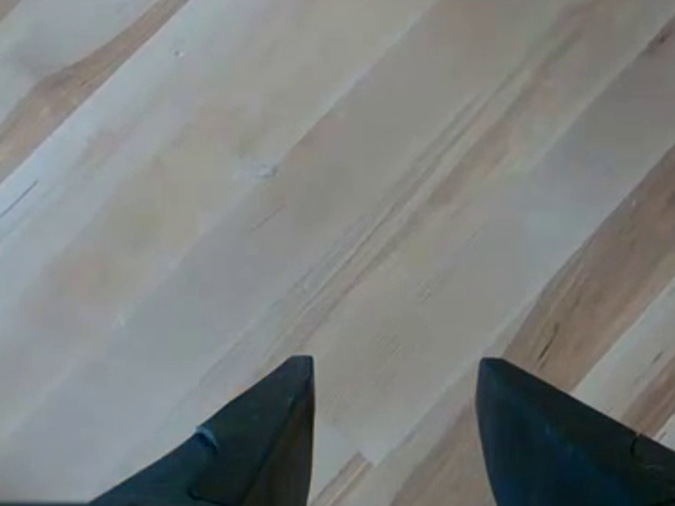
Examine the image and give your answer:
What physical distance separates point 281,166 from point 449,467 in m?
0.165

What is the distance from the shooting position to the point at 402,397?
0.284 m

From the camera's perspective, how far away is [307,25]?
30.3cm

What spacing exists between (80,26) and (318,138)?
129 mm

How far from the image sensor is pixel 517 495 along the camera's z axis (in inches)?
3.37

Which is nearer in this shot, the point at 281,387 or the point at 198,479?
the point at 198,479

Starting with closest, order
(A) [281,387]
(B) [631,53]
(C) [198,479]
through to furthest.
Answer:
(C) [198,479] → (A) [281,387] → (B) [631,53]

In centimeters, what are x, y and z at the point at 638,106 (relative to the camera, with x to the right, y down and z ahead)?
(15.1, -7.3, 30.0)

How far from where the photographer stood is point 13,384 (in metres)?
0.284

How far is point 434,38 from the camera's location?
0.303m

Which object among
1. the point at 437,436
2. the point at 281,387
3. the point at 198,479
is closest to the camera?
the point at 198,479

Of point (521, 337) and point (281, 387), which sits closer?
point (281, 387)

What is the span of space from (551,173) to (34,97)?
255mm

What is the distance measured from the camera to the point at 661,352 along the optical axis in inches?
11.28

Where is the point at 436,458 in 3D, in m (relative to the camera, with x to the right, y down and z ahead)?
(0.047, 0.098, 0.281)

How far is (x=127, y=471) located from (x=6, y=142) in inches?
6.62

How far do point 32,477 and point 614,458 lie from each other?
28.8 centimetres

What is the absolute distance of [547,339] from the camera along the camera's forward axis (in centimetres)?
28.7

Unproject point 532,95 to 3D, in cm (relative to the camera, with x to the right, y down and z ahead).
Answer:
(9.7, -7.8, 30.0)

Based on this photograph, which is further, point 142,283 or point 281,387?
point 142,283

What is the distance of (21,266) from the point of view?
29.0 centimetres

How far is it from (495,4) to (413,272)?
0.463 feet

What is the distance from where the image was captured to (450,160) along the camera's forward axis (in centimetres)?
29.6
